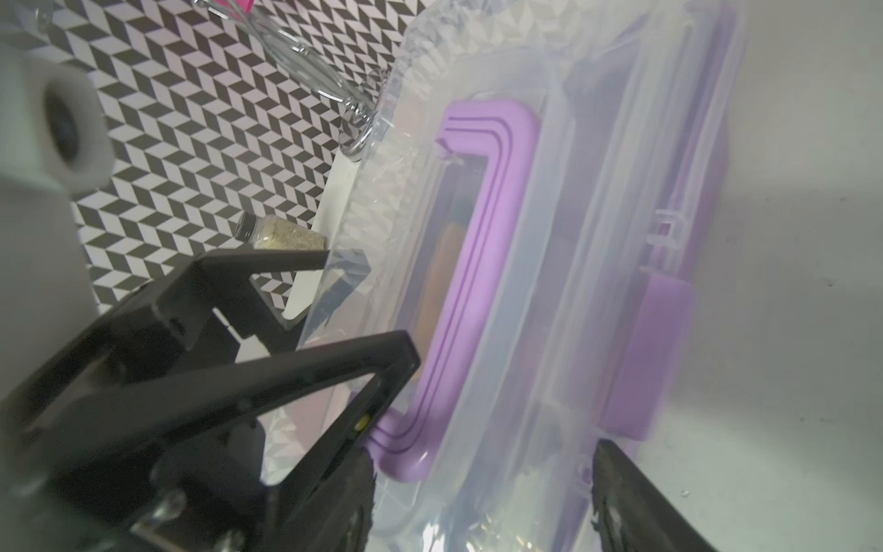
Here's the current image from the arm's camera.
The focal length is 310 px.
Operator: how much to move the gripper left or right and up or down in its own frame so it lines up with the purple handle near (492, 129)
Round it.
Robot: 1 centimetre to the right, 8 centimetres up.
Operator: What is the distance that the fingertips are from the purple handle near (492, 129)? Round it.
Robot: Approx. 10 centimetres.
